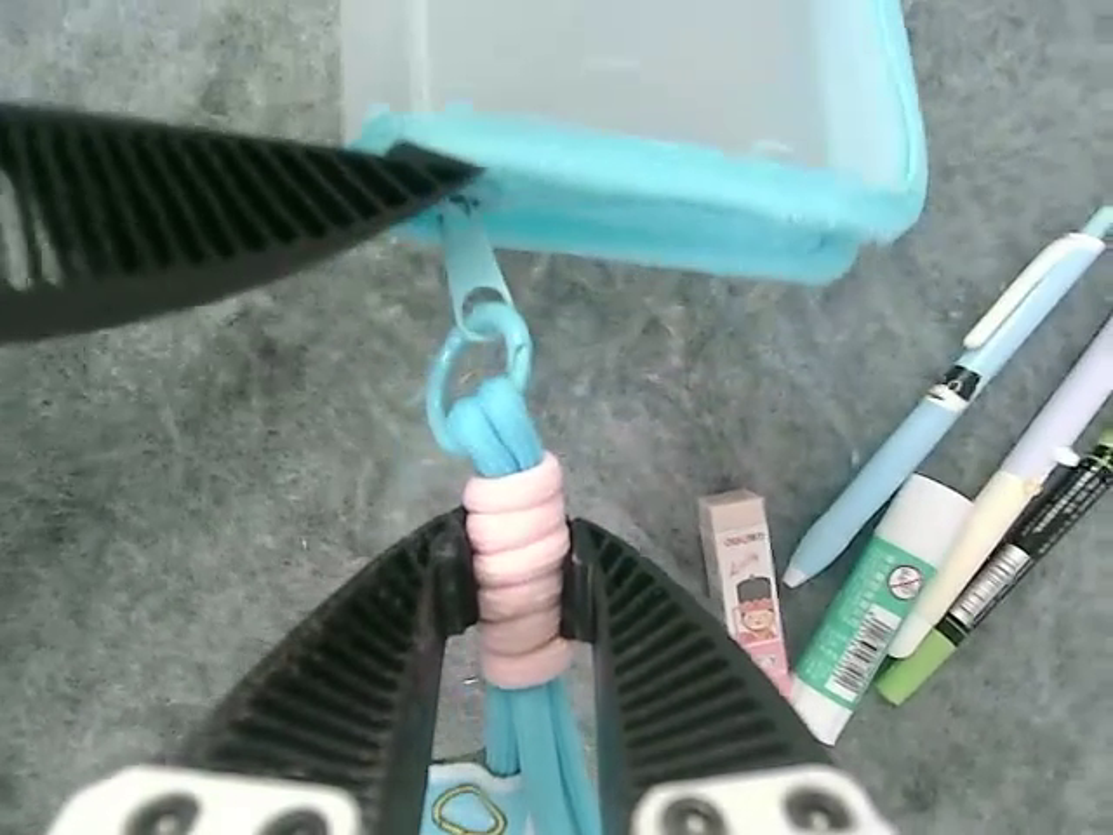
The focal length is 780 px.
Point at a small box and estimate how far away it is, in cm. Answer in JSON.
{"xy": [746, 574], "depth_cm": 22.5}
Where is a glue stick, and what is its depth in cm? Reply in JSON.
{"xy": [879, 611], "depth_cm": 22.9}
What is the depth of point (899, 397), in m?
0.25
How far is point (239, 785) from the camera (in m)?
0.07
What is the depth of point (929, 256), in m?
0.25
